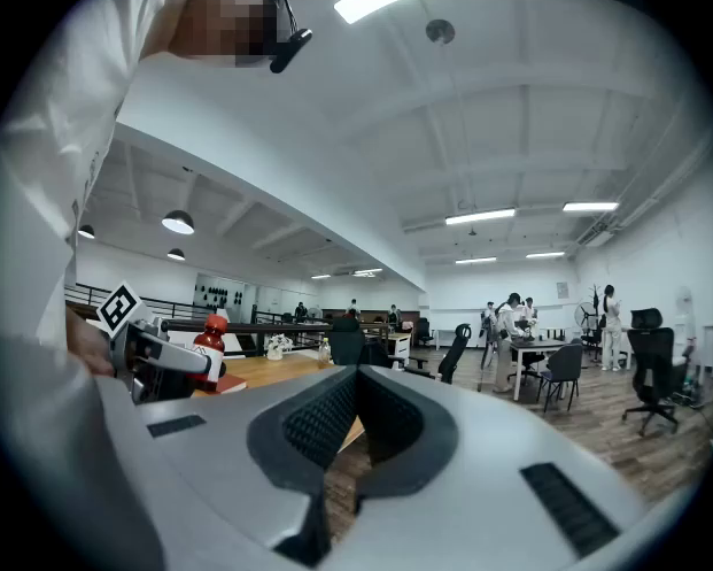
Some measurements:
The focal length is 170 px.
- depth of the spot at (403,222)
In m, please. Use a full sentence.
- The z-distance from the camera to the spot at (403,222) is 4.123 m.
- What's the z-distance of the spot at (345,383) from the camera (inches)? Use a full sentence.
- The z-distance from the camera to the spot at (345,383) is 3.7 in.
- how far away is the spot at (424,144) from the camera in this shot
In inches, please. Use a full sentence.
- From the viewpoint of this photo, the spot at (424,144) is 83.2 in away.
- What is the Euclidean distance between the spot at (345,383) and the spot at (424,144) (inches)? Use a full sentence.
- The real-world distance between the spot at (345,383) and the spot at (424,144) is approximately 125.4 in.
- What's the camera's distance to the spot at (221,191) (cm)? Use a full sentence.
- The range from the camera to the spot at (221,191) is 304.5 cm.
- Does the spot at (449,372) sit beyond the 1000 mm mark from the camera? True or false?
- true
